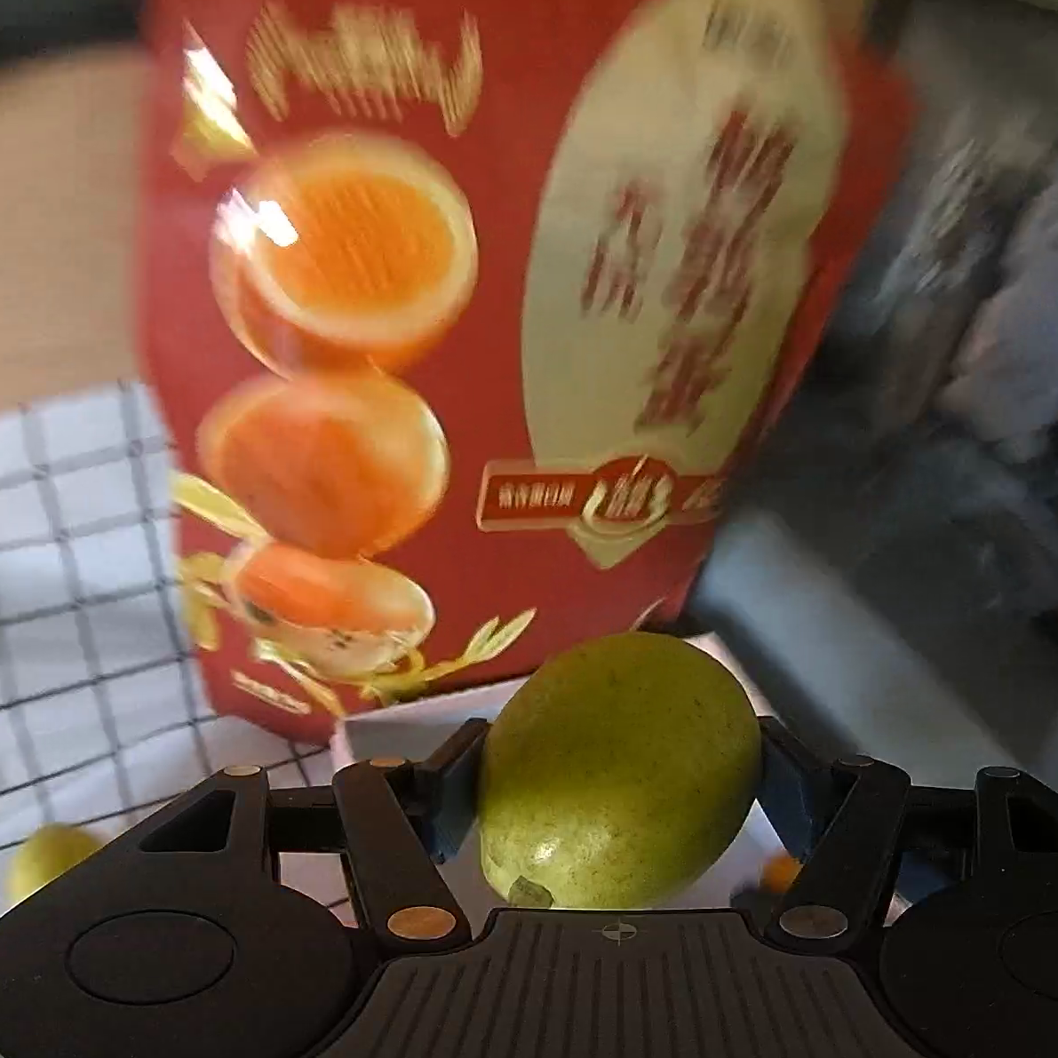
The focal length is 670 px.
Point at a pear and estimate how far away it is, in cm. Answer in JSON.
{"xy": [622, 762], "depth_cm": 11.1}
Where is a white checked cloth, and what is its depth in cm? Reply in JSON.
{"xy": [54, 698], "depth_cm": 21.6}
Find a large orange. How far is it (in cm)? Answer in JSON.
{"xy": [336, 462], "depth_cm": 20.0}
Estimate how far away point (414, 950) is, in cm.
5.7
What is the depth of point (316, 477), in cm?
20.2
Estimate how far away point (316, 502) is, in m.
0.209
